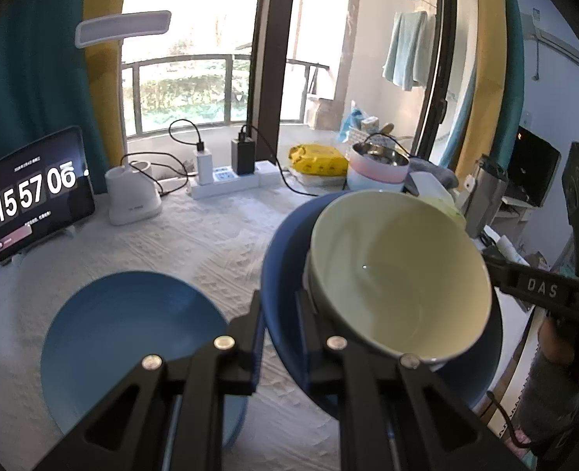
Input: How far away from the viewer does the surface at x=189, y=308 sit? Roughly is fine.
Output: 21 cm
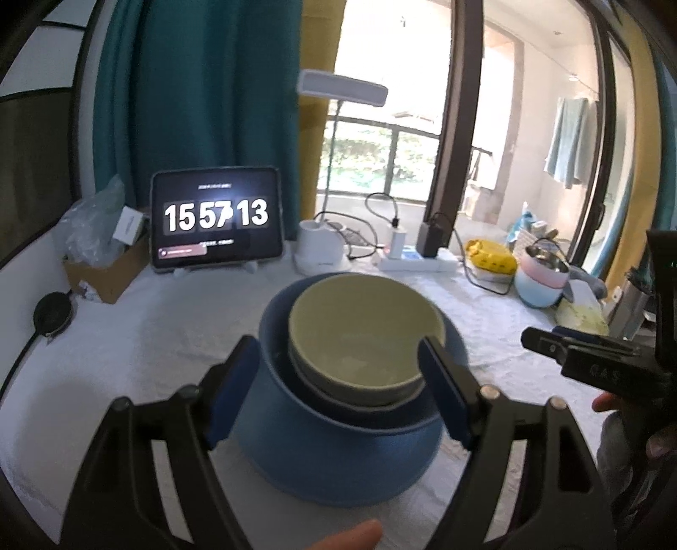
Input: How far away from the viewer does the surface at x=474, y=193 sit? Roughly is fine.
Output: 203 cm
